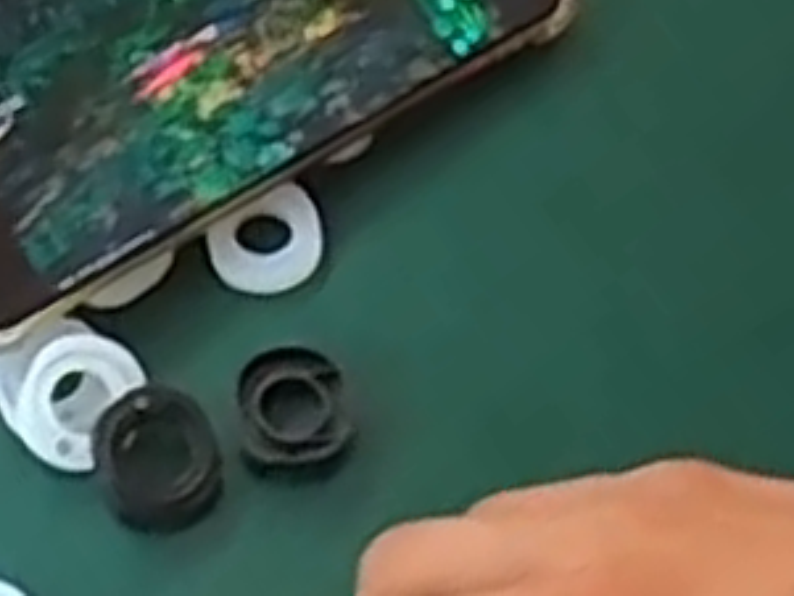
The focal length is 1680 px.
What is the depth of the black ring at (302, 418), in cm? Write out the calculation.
Edges: (294, 345), (294, 472)
Physical span ≈ 2.6 cm
Span in the image = 472 − 345 = 127 px
Distance = focal length × physical span ÷ span in the image = 1680 × 2.6 ÷ 127 = 34.4 cm
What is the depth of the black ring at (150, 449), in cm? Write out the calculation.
Edges: (156, 384), (156, 532)
Physical span ≈ 3.0 cm
Span in the image = 532 − 384 = 148 px
Distance = focal length × physical span ÷ span in the image = 1680 × 3.0 ÷ 148 = 34.1 cm
